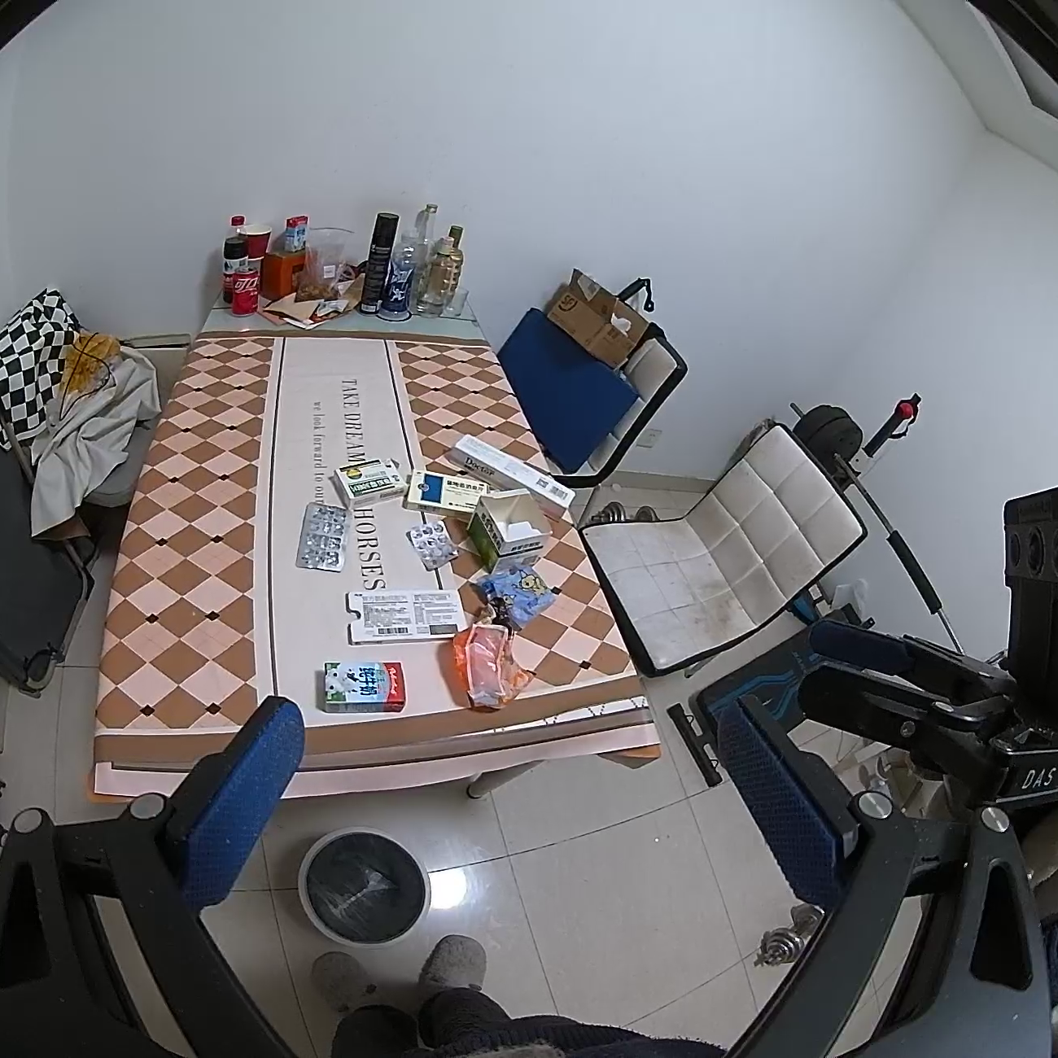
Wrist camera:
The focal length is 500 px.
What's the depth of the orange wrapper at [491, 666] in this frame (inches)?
22.2 inches.

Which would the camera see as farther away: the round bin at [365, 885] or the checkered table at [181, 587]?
The round bin.

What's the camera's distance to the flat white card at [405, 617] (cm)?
59.1 centimeters.

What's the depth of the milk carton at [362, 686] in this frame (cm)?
50.0 centimeters.

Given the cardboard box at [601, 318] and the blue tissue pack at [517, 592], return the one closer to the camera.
The blue tissue pack.

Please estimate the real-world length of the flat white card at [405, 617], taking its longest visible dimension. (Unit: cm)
13.3 centimeters.

